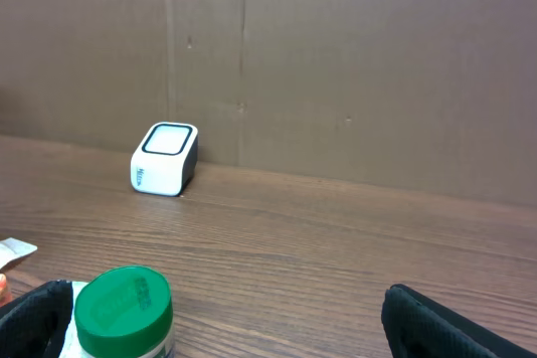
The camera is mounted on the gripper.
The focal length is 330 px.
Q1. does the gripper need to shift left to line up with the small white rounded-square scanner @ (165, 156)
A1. Yes

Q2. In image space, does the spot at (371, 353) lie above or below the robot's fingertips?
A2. In the picture, the spot at (371, 353) is below the robot's fingertips.

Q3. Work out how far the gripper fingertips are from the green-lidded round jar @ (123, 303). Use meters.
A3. From the fingertips, the distance to the green-lidded round jar @ (123, 303) comes to 0.157 m.

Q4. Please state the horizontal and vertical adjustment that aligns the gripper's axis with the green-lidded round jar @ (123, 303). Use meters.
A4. The in-plane displacement from the gripper axis to the green-lidded round jar @ (123, 303) amounts to 0.073 m left and 0.099 m down.

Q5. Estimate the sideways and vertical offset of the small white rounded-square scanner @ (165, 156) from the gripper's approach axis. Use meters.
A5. The alignment correction needed for the small white rounded-square scanner @ (165, 156) in the gripper's own frame is 0.104 m left and 0.112 m down.

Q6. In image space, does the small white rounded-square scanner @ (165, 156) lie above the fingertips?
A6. Yes.

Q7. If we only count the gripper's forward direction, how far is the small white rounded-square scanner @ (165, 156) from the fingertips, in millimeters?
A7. Counting only the direction the gripper points, the small white rounded-square scanner @ (165, 156) is ahead of the jaw tips by 421 mm.

